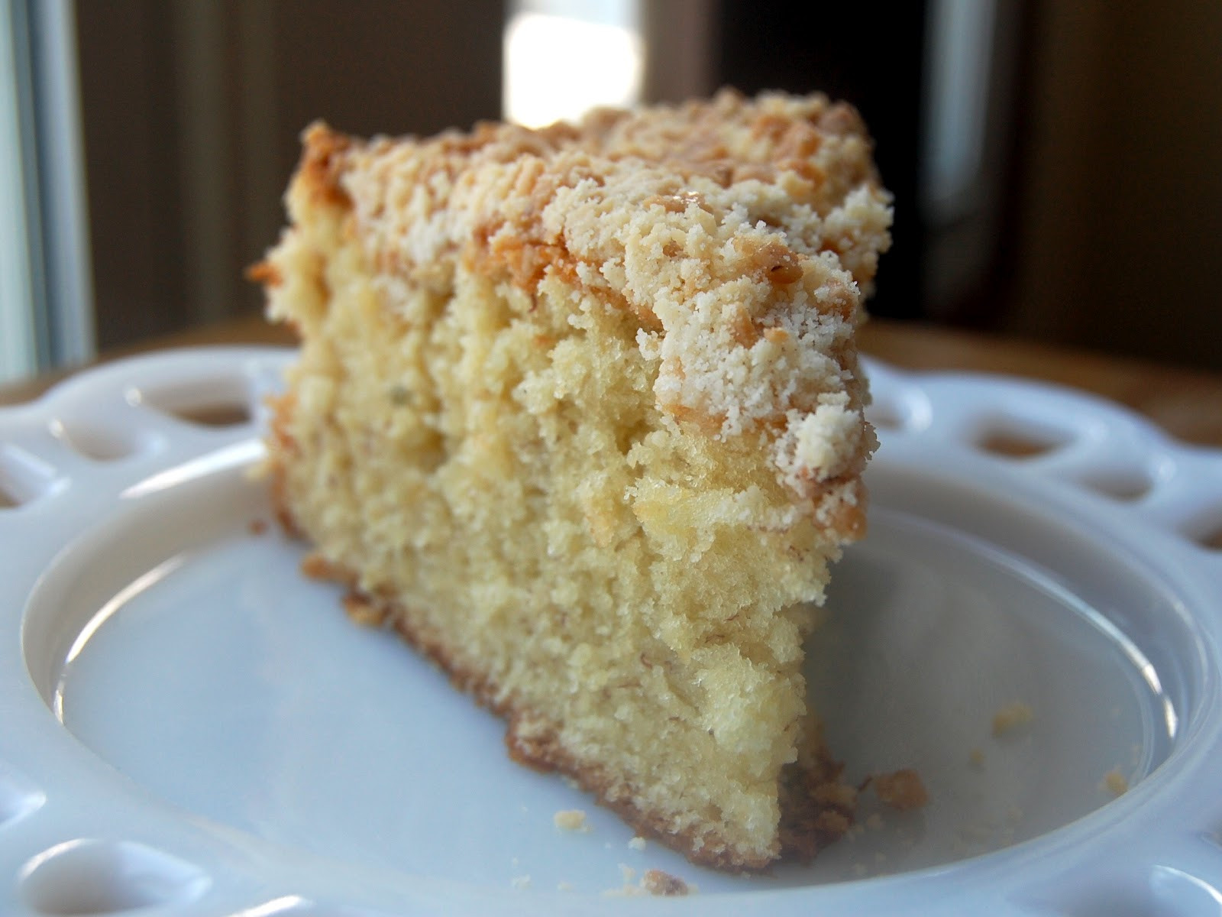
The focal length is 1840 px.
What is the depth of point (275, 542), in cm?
22.2
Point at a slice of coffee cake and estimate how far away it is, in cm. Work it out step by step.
Location: (598, 434)
Opposite edges: (512, 128), (714, 862)
Apparent size = √((714 - 512)² + (862 - 128)²) = 761 px
Physical size ≈ 7.5 cm
Depth = focal length · physical size / apparent size = 1840 · 7.5 / 761 = 18.1 cm
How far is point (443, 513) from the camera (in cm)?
20.3
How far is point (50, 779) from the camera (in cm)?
15.3
